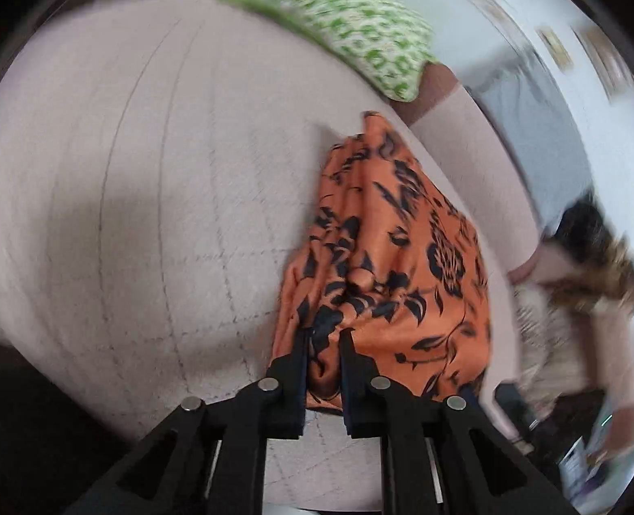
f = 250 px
**Question:** Quick one: depth of pixel (242,121)? Answer in centimetres. A rough figure will do.
**Answer:** 17

**Question:** Tell which is farther away: pixel (348,386) or pixel (499,332).
**Answer:** pixel (499,332)

**Question:** At what distance from the camera does pixel (367,455) appear? Answer in centimetres. A rough figure will do.
**Answer:** 13

**Question:** Pixel (507,246) nearer to the lens than pixel (376,405)?
**Answer:** nope

**Question:** I want to know how far pixel (286,230) is from the camera. Answer in centimetres. A rough figure will do.
**Answer:** 15

**Question:** Compute the norm of the vector from pixel (376,405) to pixel (367,455). Answer in centimetres. A rough figure will do.
**Answer:** 11

